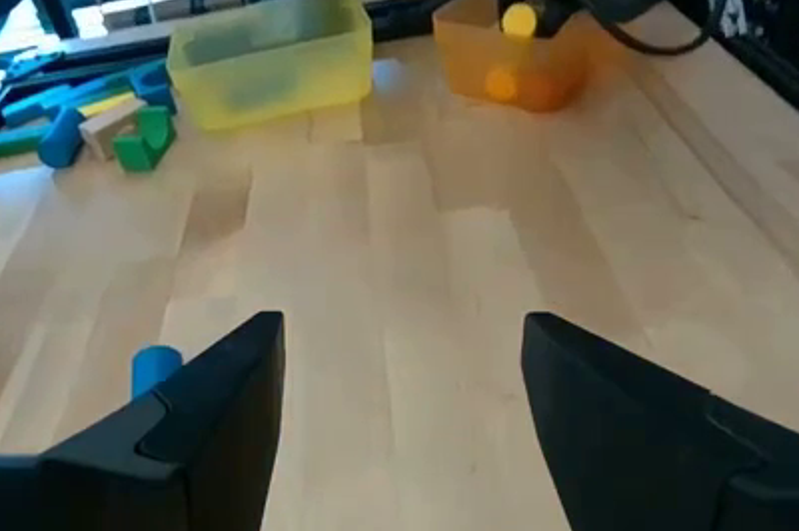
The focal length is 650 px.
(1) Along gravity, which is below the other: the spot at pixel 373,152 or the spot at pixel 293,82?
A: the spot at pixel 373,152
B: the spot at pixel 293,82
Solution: A
